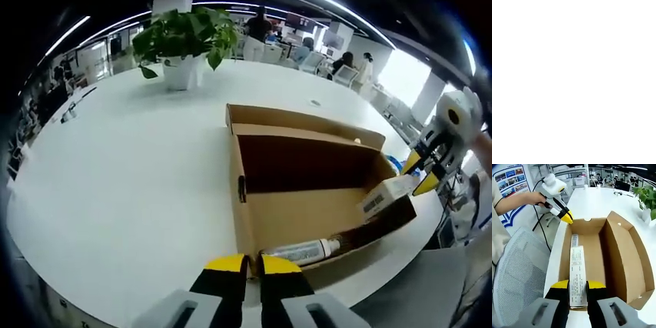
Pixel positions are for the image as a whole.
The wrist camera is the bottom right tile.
Prompt: Can you measure the open shoe box at [620, 260] to the long white carton at [578, 274]? A rough figure will do.
Response: ~12 centimetres

Prompt: Does the long white carton at [578, 274] have a width larger than 6 centimetres? Reply YES or NO.
Response: NO

Prompt: Does the long white carton at [578, 274] or the open shoe box at [620, 260] sit farther from the camera?
Response: The open shoe box

